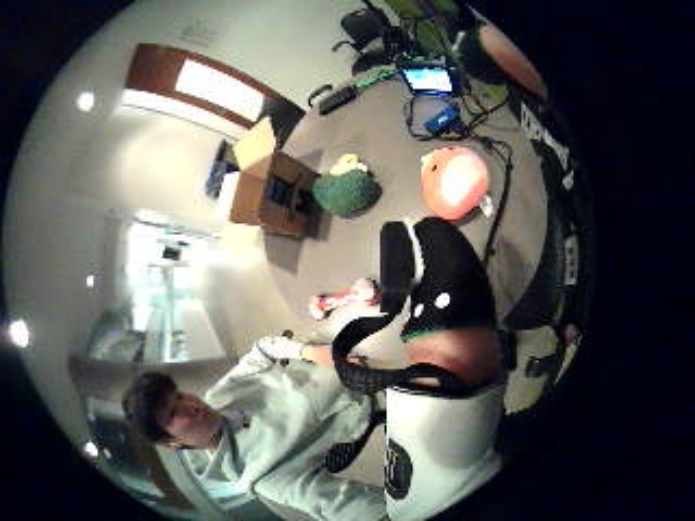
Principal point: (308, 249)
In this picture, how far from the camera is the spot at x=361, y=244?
Maybe 38.7 cm.
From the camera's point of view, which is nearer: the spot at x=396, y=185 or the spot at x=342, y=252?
The spot at x=396, y=185, it seems.
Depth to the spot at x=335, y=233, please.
I'd say 44.1 cm.
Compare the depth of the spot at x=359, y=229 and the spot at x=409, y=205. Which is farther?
The spot at x=359, y=229 is deeper.
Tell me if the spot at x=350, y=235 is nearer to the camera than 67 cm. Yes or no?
yes
